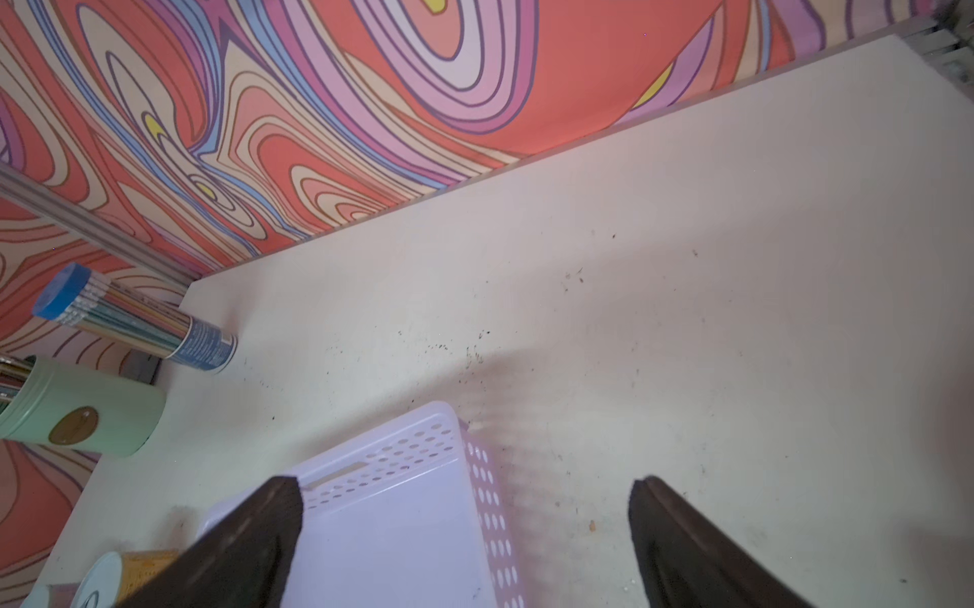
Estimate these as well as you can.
left or right from the jaws to the shallow rectangular lilac plastic basket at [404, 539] - left
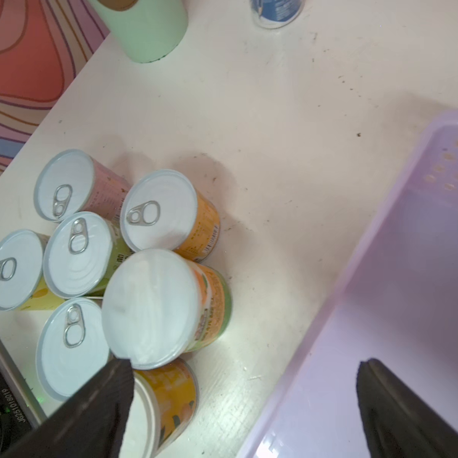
left or right from the jaws to the small can at [15, 287] - left
